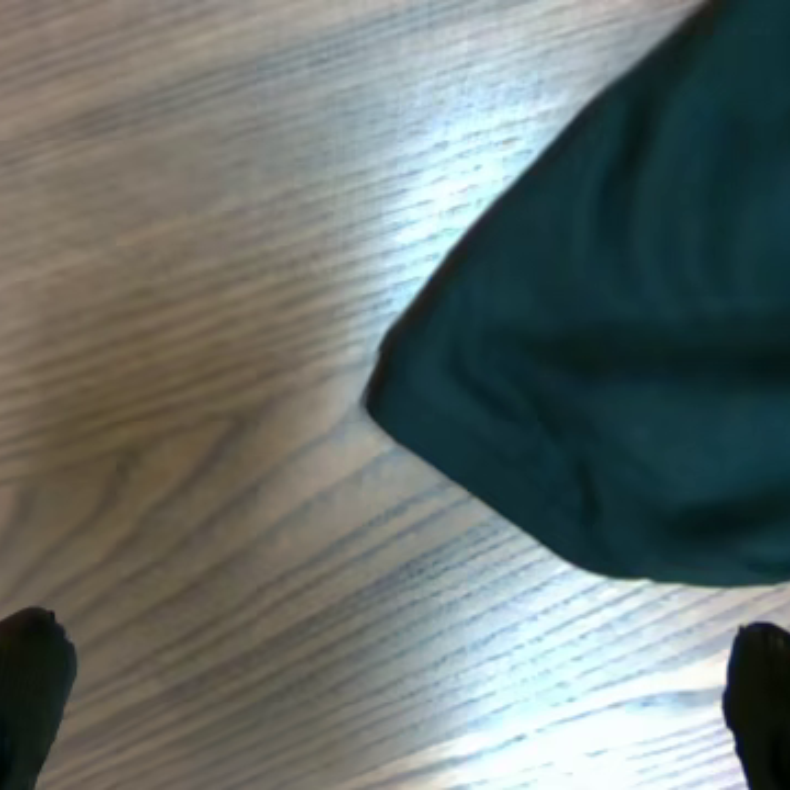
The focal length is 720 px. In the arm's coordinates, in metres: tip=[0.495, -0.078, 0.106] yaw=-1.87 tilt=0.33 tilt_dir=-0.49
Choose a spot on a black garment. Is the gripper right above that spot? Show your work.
Black garment: at (740, 352)
Spot straight below the gripper: (371, 462)
Offset right in the picture ≈ 0.108 m
Offset up in the picture ≈ 0.032 m
Picture right, in the arm's axes = (cos(yaw), sin(yaw)) = (cos(-1.87), sin(-1.87)) = (-0.295, -0.956)
Picture up, in the arm's axes = (-sin(yaw), cos(yaw)) = (0.956, -0.295)
Move = offset right × picture right + offset up × picture up = 0.108 × (-0.295, -0.956) + 0.032 × (0.956, -0.295) = (-0.001, -0.113) m
Target = tip + move = (0.495, -0.078) + (-0.001, -0.113) = (0.494, -0.191) m
Length of the move = √((-0.001)² + (-0.113)²) = 0.113 m
Lined up (within 0.02 m)? 0.113 ≥ 0.02, so no
